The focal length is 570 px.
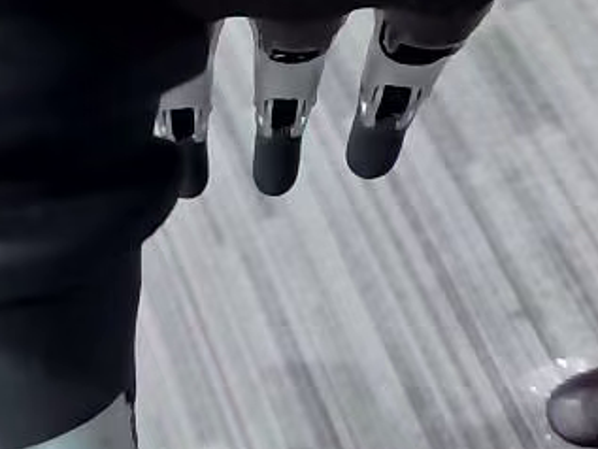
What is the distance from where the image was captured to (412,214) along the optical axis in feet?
2.077

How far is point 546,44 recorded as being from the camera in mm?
640

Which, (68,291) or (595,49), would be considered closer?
(68,291)

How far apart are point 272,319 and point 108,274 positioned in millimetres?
597

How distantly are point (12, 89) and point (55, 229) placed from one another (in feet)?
0.047

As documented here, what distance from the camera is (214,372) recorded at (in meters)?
0.664

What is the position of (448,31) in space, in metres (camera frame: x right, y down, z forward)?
(0.027, -0.036, 0.123)

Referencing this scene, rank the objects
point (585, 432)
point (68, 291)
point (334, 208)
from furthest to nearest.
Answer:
1. point (334, 208)
2. point (585, 432)
3. point (68, 291)

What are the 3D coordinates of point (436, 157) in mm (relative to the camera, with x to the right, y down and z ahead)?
(137, -65, 641)

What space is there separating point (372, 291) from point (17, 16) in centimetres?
59.1

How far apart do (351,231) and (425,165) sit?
9.7 cm

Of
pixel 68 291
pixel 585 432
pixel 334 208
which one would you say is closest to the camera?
pixel 68 291

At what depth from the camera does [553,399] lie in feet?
1.807

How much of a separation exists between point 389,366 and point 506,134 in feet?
0.830

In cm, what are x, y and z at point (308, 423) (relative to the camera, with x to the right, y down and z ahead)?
(1.3, 21.7, 61.3)

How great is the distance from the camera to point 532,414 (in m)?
0.554

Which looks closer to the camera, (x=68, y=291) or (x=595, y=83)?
(x=68, y=291)

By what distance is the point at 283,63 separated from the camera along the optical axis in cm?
14.9

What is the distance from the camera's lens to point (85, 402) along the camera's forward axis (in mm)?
68

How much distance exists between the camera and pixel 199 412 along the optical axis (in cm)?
66.0

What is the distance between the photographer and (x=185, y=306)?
69.7cm

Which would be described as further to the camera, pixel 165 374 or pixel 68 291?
pixel 165 374

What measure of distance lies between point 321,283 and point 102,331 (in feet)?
1.907
